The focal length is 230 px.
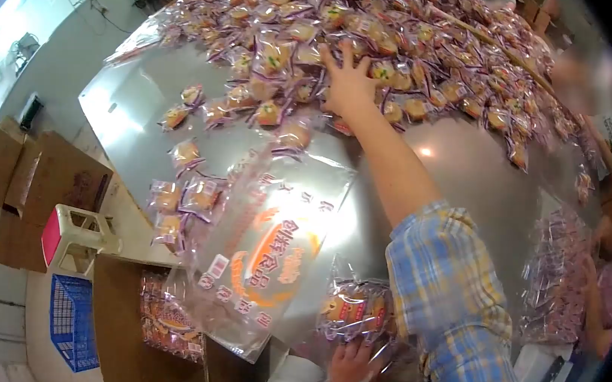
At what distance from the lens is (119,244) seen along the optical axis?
1.037m

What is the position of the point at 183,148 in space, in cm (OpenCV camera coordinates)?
(-26.1, -9.4, 44.0)

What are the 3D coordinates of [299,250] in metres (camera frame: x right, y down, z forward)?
(-0.011, 0.100, 0.375)

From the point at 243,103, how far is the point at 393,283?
473mm

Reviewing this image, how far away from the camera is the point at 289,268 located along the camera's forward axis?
0.365 metres

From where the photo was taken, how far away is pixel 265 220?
1.309 feet

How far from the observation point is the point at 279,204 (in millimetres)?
408

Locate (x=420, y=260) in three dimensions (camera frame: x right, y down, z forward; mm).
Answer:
(107, 63, 188)

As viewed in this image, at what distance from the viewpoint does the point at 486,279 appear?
0.497 feet

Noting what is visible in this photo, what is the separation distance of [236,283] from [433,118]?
534 mm

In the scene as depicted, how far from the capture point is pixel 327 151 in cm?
45.0

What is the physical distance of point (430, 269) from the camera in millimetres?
179

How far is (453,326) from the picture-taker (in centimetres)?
14.4

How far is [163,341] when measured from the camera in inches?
18.68

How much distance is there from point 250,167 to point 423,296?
37.2cm
